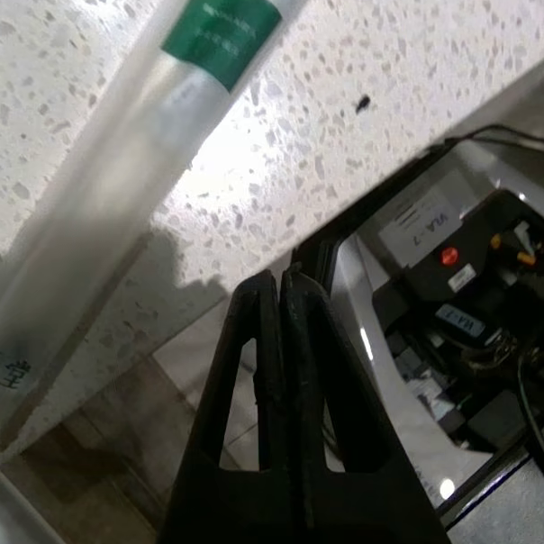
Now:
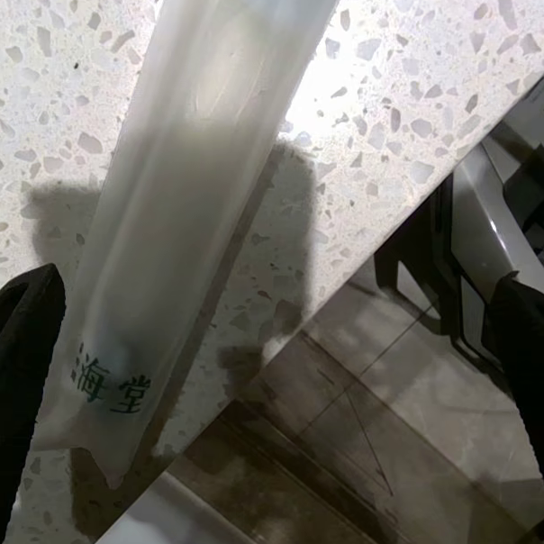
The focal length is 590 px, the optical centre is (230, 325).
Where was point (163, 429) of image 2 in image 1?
[31, 413]
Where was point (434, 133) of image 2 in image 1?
[263, 235]
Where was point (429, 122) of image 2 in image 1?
[261, 227]
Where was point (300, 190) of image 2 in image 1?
[166, 255]
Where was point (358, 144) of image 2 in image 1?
[210, 232]
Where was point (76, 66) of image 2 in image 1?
[23, 136]
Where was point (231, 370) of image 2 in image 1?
[92, 377]
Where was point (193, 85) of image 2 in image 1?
[103, 169]
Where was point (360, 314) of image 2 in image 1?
[238, 387]
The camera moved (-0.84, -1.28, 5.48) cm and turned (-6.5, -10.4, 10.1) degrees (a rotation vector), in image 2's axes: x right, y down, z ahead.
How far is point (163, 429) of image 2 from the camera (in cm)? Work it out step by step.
Match in image 1: (31, 413)
Lens distortion: small
Corrected for the turn = (31, 413) rotated by (6.5, 10.4, -10.1) degrees = (157, 366)
Shift in y = 366 - 429 = -63 px
Pixels from centre = 366 - 325 = 41 px
Depth = (focal length * move down - pixels from centre * move ahead) / shift = (590 * (-1.28) - 41 * 5.48) / (-63) = (-755.2 - 224.68) / (-63) = -979.88 / (-63) = 15.6 cm
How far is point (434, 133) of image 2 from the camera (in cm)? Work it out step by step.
Match in image 1: (263, 235)
Lens distortion: small
Corrected for the turn = (263, 235) rotated by (6.5, 10.4, -10.1) degrees = (351, 148)
Shift in x = 351 - 434 = -83 px
Pixels from centre = 351 - 230 = 121 px
Depth = (focal length * move right - pixels from centre * move ahead) / shift = (590 * (-0.84) - 121 * 5.48) / (-83) = (-495.6 - 663.08) / (-83) = -1158.68 / (-83) = 14.0 cm
